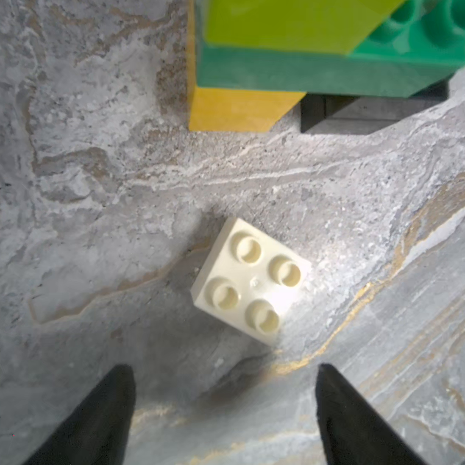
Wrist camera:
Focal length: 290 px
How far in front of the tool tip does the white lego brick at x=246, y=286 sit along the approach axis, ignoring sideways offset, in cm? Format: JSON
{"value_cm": 1.5}

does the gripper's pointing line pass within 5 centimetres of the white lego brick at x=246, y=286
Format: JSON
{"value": true}

